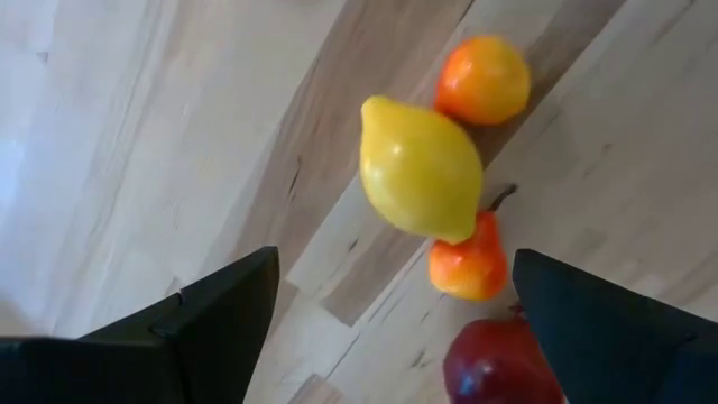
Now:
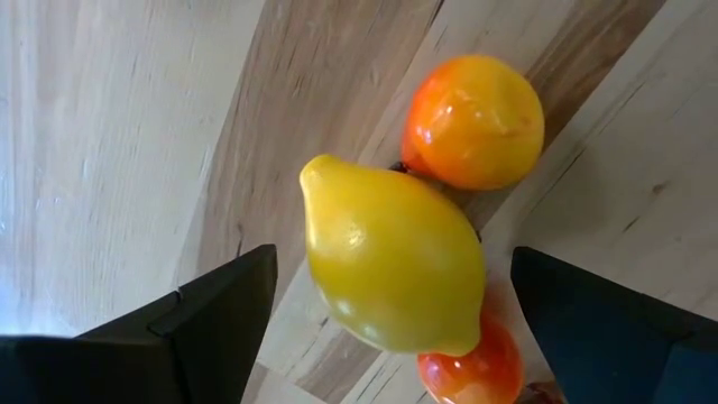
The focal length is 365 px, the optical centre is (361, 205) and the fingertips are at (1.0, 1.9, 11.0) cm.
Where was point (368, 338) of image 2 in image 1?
[401, 222]
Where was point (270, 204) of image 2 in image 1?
[328, 140]
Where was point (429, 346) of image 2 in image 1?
[440, 233]
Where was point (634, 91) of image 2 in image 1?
[594, 73]
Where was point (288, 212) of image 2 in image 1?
[340, 149]
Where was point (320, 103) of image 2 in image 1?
[380, 63]
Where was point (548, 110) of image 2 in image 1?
[535, 81]
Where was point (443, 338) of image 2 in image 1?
[451, 228]
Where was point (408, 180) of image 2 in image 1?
[437, 114]
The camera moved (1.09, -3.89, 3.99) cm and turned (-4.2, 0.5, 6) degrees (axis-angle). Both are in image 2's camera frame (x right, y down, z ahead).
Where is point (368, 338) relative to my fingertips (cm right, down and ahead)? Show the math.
Same point in image 1: (401, 222)
Lens distortion: small
Corrected for the turn = (401, 222) rotated by (4.2, -0.5, -6) degrees = (398, 191)
Disparity in y = 191 − 338 = -147 px
Pixels from centre = 191 − 205 = -14 px
Depth = (focal length × move down − pixels from centre × move ahead) / disparity = (365 × (-3.89) − (-14) × 3.99) / (-147) = (-1419.85 − (-55.86)) / (-147) = -1363.99 / (-147) = 9.3 cm
Right of the camera = (x − centre x) × depth / focal length = (368 − 361) × 9.3 / 365 = 0.2 cm
Down from the camera = (y − centre y) × depth / focal length = (338 − 205) × 9.3 / 365 = 3.4 cm
Offset = (right, down, depth) − fingertips = (0.2, 3.4, 9.3) − (1.0, 1.9, 11.0) = (-0.8, 1.5, -1.7) cm
Between the fingers? yes
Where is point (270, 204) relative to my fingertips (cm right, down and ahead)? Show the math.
Same point in image 1: (328, 140)
Lens distortion: small
Corrected for the turn = (328, 140) rotated by (4.2, -0.5, -6) degrees = (316, 116)
Disparity in y = 116 − 204 = -88 px
Pixels from centre = 116 − 205 = -89 px
Depth = (focal length × move down − pixels from centre × move ahead) / disparity = (365 × (-3.89) − (-89) × 3.99) / (-88) = (-1419.85 − (-355.11)) / (-88) = -1064.74 / (-88) = 12.1 cm
Right of the camera = (x − centre x) × depth / focal length = (270 − 361) × 12.1 / 365 = -3.0 cm
Down from the camera = (y − centre y) × depth / focal length = (204 − 205) × 12.1 / 365 = 0.0 cm
Offset = (right, down, depth) − fingertips = (-3.0, 0.0, 12.1) − (1.0, 1.9, 11.0) = (-4.0, -1.9, 1.1) cm
Between the fingers? no
